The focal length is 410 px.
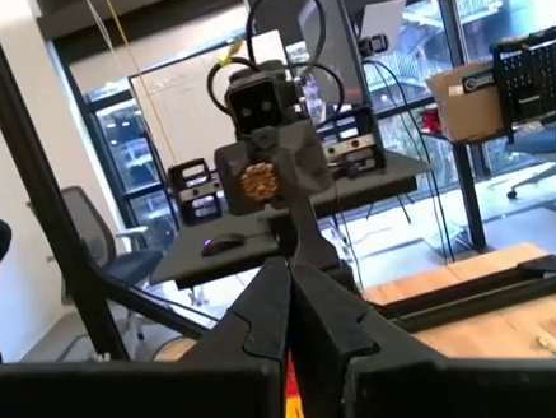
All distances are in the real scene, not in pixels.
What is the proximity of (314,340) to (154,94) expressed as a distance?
3.237 metres

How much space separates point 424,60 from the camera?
11.416ft

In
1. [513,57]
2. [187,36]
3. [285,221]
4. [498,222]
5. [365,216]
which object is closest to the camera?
[285,221]

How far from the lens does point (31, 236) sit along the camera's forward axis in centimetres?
327.1

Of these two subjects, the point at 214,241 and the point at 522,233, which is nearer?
the point at 214,241

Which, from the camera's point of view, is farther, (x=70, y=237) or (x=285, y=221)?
(x=285, y=221)

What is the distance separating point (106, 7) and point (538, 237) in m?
3.547

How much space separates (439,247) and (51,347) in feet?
9.533

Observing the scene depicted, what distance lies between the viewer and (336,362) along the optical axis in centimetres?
6.4

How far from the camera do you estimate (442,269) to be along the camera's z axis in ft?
2.707

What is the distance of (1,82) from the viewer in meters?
0.539

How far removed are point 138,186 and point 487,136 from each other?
2.771 meters

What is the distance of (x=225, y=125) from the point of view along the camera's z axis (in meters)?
3.138

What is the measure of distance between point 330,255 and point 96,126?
11.238 ft

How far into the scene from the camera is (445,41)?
3440 millimetres

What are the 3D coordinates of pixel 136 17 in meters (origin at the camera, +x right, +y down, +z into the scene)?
(-1.155, -1.565, 3.256)

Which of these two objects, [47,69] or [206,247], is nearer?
[206,247]

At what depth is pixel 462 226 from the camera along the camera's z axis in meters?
3.021

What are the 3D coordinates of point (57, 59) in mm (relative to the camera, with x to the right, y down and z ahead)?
(-1853, -1258, 3311)

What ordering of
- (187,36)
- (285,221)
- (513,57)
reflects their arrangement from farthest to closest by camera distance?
(187,36) > (513,57) > (285,221)

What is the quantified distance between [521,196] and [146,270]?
2.798m

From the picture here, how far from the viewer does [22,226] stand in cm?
318.7

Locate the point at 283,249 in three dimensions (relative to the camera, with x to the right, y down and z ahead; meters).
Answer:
(0.011, 0.101, 1.050)
